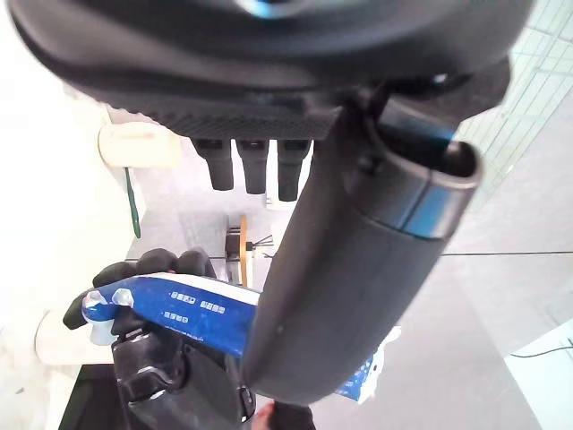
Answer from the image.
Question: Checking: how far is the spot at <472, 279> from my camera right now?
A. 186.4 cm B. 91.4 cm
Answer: B

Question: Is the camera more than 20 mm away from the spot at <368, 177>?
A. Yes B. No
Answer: A

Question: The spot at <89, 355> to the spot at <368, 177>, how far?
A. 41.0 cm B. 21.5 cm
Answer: A

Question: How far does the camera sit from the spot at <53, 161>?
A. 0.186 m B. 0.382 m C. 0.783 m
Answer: B

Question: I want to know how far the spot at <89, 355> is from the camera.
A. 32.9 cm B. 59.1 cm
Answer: A

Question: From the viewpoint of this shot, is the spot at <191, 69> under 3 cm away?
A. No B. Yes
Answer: A

